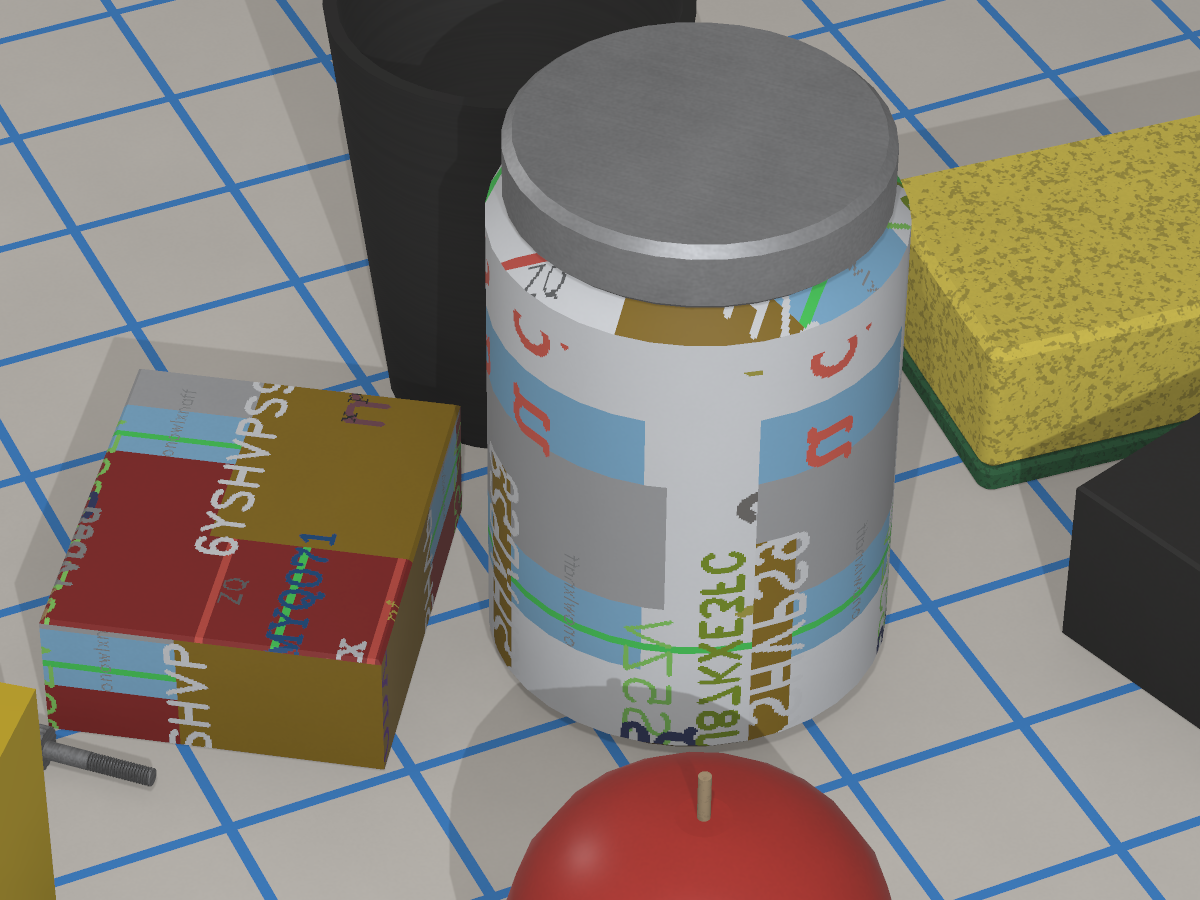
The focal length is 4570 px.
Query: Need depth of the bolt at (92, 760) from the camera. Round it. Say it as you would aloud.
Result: ninety-two centimetres
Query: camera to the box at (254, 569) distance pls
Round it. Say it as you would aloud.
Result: ninety-three centimetres
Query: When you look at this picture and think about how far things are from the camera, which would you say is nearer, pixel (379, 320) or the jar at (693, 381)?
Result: the jar at (693, 381)
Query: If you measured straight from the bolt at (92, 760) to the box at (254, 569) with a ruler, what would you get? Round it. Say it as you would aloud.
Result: five centimetres
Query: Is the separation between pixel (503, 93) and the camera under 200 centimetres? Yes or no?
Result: yes
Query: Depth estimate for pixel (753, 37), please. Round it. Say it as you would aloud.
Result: ninety centimetres
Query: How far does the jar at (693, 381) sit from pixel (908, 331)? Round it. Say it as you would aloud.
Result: sixteen centimetres
